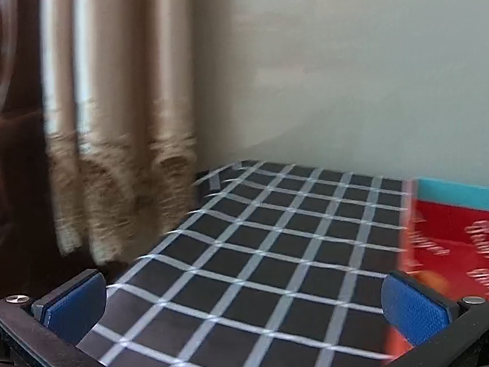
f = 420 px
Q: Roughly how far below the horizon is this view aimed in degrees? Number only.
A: 21
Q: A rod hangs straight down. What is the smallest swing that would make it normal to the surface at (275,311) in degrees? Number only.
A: 0
